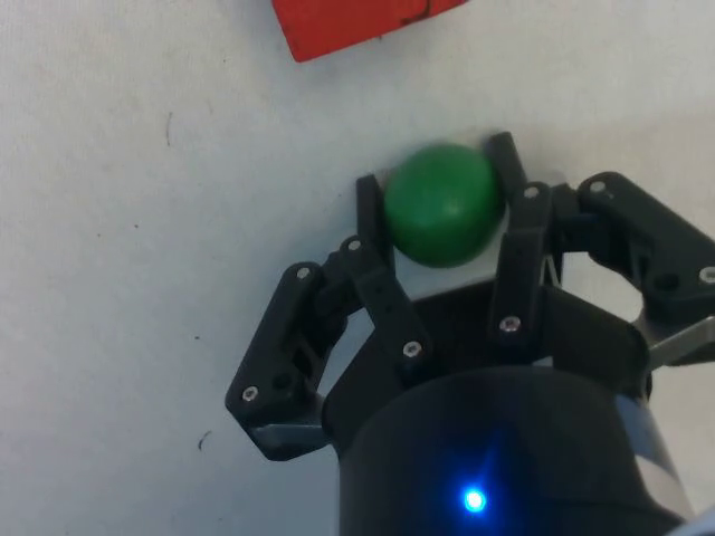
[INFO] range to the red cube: 17.4 cm.
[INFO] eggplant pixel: No eggplant visible.
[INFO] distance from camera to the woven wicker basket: Not in view.
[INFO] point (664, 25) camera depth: 22.8 cm.
